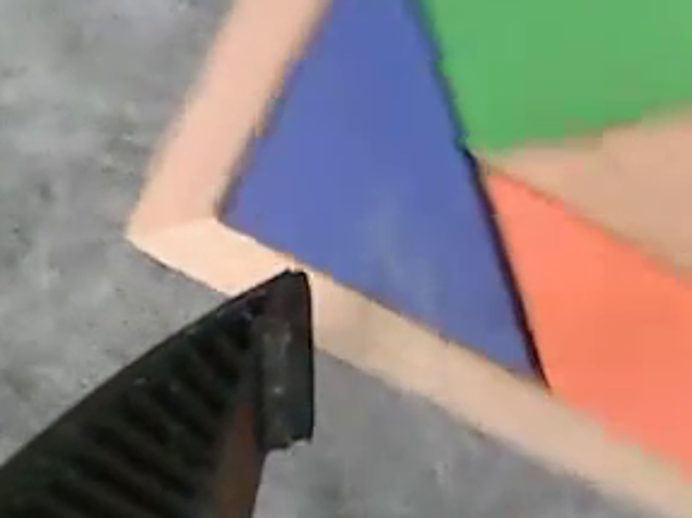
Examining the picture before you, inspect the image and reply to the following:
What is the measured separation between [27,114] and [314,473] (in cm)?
8.2

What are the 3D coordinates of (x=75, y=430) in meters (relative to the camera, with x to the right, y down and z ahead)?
(-0.024, 0.015, 0.102)

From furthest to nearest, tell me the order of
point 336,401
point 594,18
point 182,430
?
1. point 336,401
2. point 594,18
3. point 182,430

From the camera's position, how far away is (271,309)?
0.395ft

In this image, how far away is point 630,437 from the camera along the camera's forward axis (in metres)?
0.20

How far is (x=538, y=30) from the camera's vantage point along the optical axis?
0.16m

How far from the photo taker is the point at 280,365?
0.12 meters

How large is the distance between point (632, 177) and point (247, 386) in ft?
0.28

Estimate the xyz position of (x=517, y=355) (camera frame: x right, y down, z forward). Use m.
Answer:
(0.029, 0.016, 0.191)

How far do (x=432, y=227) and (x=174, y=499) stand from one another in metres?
0.09

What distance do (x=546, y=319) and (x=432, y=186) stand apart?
3.2cm

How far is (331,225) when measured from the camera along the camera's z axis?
17.7 cm

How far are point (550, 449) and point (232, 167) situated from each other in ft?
0.25

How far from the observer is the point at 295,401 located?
4.70 inches

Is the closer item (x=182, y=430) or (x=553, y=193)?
(x=182, y=430)

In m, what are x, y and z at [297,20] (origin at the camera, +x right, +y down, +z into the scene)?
(-0.007, -0.035, 0.158)

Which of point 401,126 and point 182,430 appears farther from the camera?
point 401,126

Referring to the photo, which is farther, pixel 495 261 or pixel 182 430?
pixel 495 261

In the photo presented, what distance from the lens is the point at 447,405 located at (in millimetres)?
193

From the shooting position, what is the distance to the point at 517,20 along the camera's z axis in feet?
0.52

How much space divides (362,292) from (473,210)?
2.5cm

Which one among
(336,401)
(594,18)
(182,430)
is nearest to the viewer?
(182,430)

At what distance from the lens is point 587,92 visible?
0.540 feet
